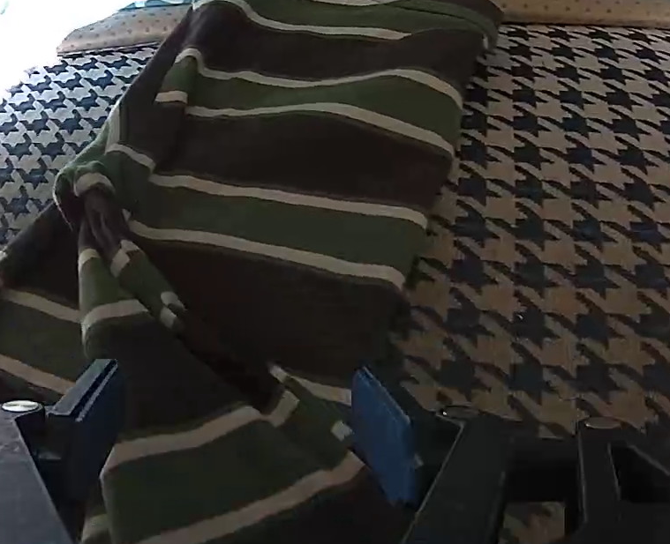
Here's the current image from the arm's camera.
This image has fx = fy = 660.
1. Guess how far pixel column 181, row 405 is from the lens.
Estimated at 0.189 m.
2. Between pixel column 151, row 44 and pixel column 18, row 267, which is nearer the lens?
Should be pixel column 18, row 267.
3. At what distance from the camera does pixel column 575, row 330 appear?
It's 0.208 m away.
